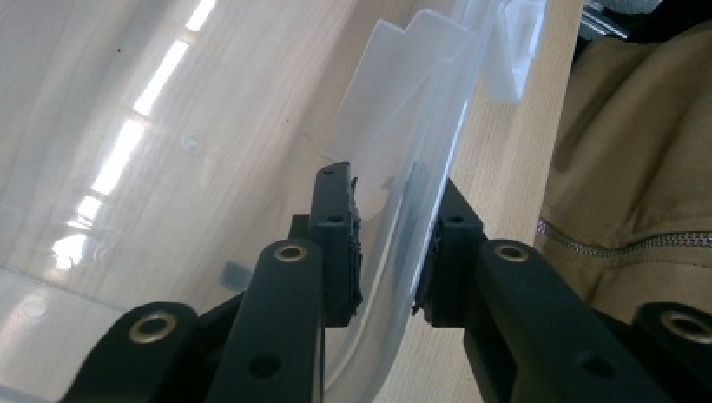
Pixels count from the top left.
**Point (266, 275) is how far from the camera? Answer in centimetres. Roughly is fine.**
7 cm.

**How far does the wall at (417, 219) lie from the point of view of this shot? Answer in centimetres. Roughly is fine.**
8 cm.

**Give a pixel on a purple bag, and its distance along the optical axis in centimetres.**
This photo doesn't show any purple bag.

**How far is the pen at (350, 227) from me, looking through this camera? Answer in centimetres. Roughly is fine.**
I can't find the pen in this picture.

